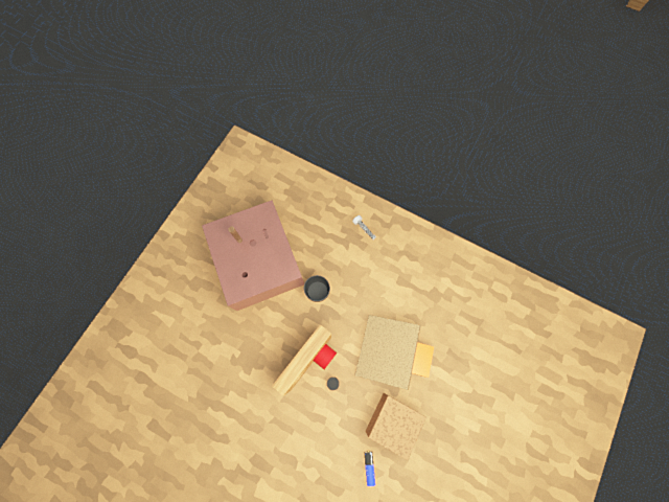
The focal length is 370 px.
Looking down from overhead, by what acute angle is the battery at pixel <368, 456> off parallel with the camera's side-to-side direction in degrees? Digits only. 86
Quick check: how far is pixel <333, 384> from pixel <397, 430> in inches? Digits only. 5.0
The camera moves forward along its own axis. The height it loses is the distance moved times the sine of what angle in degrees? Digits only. 74
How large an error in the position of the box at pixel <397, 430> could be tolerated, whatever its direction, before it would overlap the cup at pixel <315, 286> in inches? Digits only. 7.5
